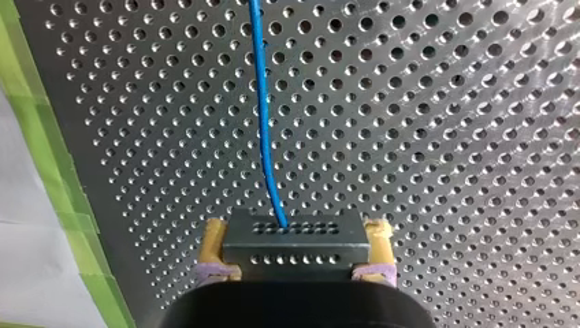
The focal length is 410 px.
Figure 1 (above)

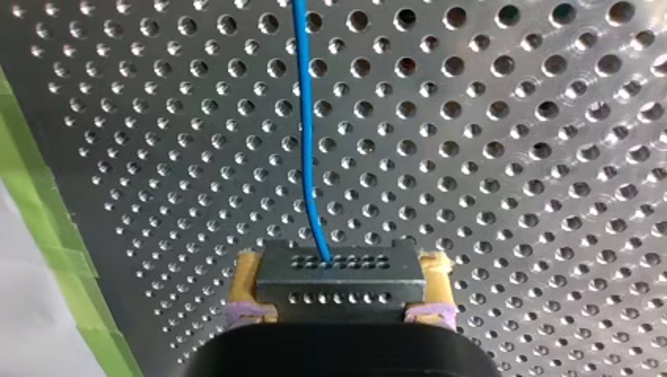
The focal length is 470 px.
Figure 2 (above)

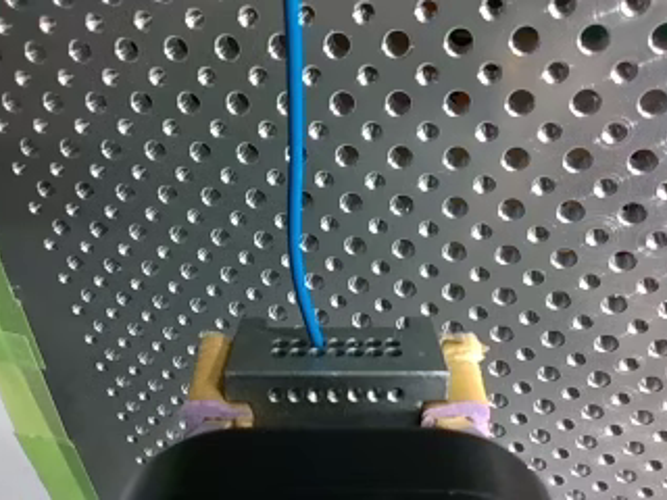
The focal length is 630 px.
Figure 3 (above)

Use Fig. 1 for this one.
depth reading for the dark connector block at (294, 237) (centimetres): 12
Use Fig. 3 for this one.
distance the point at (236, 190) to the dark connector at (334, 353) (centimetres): 15
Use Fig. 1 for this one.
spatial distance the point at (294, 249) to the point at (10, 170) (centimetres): 40
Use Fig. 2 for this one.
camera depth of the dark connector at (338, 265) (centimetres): 12
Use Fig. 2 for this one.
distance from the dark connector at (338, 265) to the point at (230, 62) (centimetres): 14
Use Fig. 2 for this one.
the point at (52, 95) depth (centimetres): 26
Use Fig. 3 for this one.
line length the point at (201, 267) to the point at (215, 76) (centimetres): 9
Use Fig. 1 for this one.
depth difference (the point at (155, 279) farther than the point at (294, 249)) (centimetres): 34
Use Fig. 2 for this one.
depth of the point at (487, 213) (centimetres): 25
